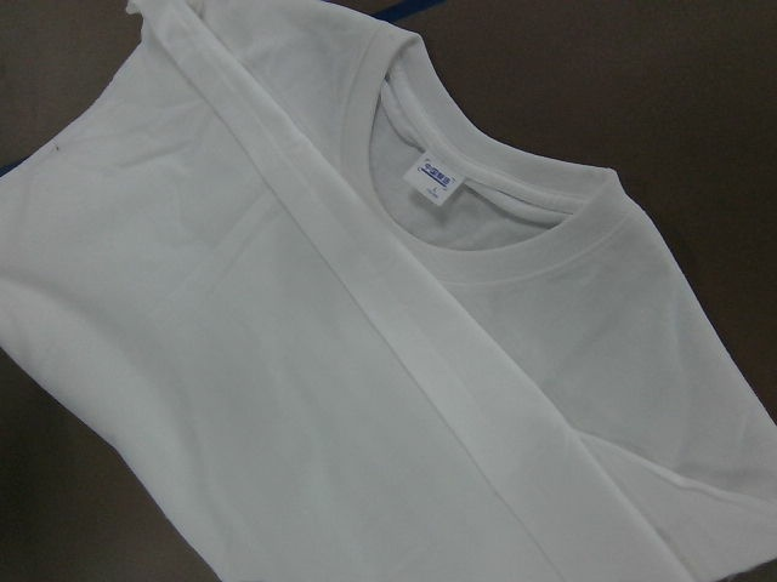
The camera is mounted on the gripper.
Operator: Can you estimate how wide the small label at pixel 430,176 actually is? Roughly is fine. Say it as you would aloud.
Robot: three centimetres
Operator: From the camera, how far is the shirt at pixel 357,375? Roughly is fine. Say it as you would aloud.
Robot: thirty-two centimetres
